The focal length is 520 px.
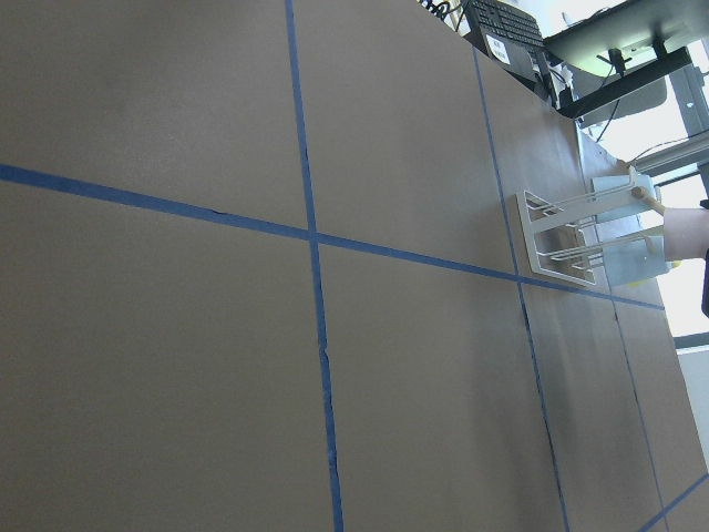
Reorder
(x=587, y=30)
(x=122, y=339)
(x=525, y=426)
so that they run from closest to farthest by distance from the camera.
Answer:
1. (x=122, y=339)
2. (x=525, y=426)
3. (x=587, y=30)

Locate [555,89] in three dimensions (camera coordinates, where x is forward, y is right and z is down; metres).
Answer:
(1.308, 0.509, -0.457)

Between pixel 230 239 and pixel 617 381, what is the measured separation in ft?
2.639

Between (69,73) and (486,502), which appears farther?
(486,502)

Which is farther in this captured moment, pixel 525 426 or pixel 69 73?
pixel 525 426

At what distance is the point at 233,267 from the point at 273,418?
116mm

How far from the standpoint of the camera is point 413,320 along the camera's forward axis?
537 mm

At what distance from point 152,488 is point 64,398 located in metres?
0.075

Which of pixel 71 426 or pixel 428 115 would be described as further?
pixel 428 115

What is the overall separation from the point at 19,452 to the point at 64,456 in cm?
2.2

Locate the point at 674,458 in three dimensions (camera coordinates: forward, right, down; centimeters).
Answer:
(104.7, 65.2, 38.7)

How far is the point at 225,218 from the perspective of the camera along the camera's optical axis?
39.7 centimetres

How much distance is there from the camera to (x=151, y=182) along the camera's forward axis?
1.182ft

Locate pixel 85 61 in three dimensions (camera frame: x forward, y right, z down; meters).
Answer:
(0.348, -0.183, -0.141)

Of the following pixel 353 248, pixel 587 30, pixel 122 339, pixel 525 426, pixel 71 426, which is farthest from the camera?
pixel 587 30

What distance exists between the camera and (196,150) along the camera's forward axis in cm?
39.5

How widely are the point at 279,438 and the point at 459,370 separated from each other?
0.257m

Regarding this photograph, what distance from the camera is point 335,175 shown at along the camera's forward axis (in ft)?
1.661

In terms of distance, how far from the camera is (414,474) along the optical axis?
0.476 meters

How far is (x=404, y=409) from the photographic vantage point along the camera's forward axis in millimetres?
490

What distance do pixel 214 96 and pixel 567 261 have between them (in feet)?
2.251

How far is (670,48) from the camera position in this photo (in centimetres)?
120.1

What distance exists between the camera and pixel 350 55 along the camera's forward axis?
580 millimetres
